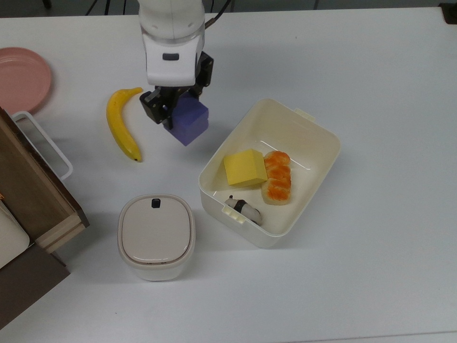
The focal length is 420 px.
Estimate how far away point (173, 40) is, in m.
0.55
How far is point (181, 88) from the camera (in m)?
0.66
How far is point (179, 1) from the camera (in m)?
0.50
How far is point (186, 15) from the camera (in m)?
0.52
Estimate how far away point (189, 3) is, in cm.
50.8
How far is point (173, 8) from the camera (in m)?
0.50
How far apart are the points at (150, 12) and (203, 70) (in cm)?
19.9
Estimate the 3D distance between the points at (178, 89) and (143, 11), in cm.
15.0
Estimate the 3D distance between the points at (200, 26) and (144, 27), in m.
0.07
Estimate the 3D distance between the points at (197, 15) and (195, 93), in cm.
20.6
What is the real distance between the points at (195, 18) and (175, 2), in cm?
4.6
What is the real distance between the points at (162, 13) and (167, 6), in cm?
1.5
